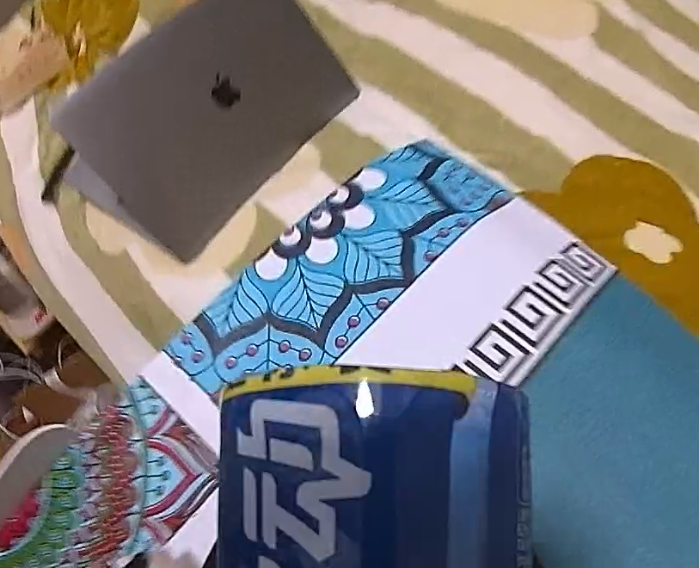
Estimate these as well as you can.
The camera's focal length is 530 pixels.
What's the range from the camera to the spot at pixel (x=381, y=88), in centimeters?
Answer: 59.8 cm
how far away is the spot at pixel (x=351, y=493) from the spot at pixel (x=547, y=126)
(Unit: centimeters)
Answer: 54.7 cm
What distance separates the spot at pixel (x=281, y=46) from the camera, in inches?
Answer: 21.3 in
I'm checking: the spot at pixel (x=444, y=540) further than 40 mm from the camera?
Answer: Yes
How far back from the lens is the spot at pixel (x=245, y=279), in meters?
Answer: 0.243 m
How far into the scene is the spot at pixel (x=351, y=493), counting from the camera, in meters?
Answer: 0.070 m
